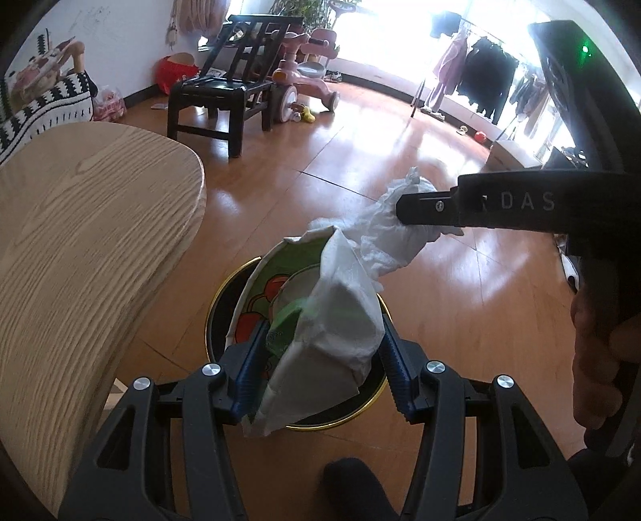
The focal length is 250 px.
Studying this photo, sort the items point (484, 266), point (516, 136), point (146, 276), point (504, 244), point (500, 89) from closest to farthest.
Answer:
point (146, 276), point (484, 266), point (504, 244), point (500, 89), point (516, 136)

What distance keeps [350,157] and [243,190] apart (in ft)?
1.864

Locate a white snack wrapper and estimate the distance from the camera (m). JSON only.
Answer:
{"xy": [333, 341], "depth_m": 0.077}

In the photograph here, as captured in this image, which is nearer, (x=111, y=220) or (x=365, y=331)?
(x=365, y=331)

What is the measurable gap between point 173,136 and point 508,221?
1274 mm

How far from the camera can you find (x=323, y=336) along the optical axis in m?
0.075

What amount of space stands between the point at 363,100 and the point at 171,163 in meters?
2.316

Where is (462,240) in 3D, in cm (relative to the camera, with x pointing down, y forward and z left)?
(-8.2, 91.8, -59.7)

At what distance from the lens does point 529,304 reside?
2.606 feet

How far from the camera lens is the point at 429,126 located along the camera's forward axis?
198.3cm

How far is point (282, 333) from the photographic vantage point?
9.1cm

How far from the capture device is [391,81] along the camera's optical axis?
2.263 m

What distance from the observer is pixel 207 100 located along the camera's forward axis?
2.519ft

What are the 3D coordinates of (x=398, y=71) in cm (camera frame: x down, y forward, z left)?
(-218.6, 214.1, -89.5)

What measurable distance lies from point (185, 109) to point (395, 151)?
135.7 centimetres

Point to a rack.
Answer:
(472, 25)

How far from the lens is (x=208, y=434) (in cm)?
4.3

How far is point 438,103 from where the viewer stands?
1.815m

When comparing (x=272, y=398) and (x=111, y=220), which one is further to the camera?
(x=111, y=220)
